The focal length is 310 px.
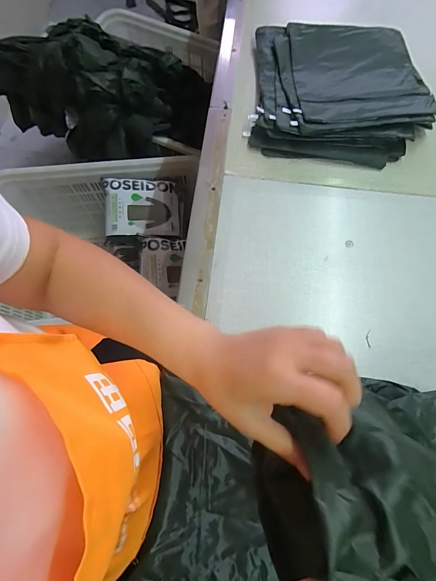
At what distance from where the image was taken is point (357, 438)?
0.22 metres

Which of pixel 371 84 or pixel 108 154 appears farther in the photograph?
pixel 108 154

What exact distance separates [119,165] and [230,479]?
1.03m

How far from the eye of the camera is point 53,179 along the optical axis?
1.11 m

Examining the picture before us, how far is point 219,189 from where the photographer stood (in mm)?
577

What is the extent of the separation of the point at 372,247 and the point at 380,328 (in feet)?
0.49

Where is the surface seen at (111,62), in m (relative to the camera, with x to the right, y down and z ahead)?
(-0.358, -0.774, 1.039)

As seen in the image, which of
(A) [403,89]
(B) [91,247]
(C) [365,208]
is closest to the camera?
(B) [91,247]

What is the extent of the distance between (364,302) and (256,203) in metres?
0.26

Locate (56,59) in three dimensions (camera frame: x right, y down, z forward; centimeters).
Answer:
(-51.6, -74.2, 98.5)

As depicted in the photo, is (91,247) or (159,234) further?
(159,234)

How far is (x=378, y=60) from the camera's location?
2.222 feet

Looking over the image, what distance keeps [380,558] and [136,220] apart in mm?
1060

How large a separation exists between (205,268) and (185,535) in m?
0.37

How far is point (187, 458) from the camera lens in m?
0.41

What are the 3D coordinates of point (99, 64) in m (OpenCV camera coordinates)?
(-0.387, -0.741, 1.003)

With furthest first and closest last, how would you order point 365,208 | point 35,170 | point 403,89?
point 35,170 > point 403,89 > point 365,208

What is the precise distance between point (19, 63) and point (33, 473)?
4.258 feet

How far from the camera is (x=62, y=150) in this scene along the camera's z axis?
5.053 ft

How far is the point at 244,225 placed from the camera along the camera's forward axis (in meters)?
0.55

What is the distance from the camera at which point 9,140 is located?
1525mm

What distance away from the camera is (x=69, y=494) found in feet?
0.71

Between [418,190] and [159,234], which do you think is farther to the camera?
[159,234]
